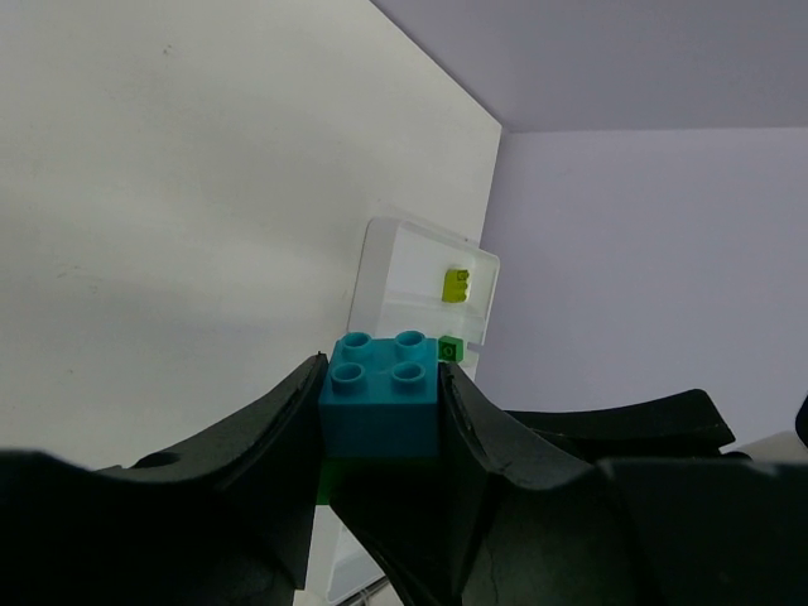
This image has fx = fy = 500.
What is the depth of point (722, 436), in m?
0.16
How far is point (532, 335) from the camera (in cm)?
75.4
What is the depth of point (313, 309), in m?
0.50
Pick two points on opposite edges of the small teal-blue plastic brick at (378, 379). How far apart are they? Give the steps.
Real span ≈ 3.4 cm
Endpoints: (378, 338), (378, 457)
Span in pixels = 457 - 338 = 119 px
